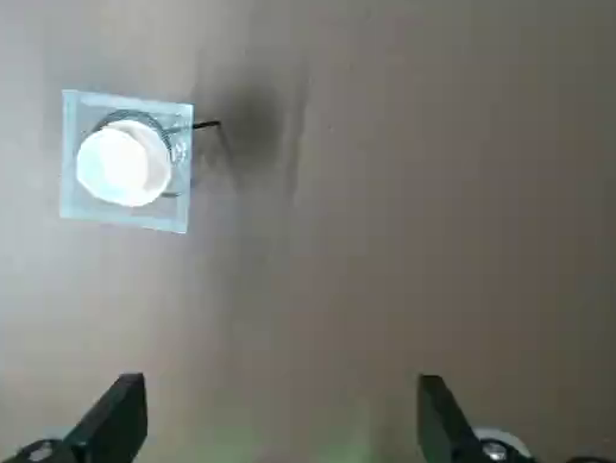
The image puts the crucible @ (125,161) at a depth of 440 mm.
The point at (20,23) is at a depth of 540 mm.
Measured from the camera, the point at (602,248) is 590 mm away.
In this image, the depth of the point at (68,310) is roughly 627 mm.
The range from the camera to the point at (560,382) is 638 mm.
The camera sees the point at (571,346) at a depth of 624 mm.
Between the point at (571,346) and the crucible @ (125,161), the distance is 607 mm.
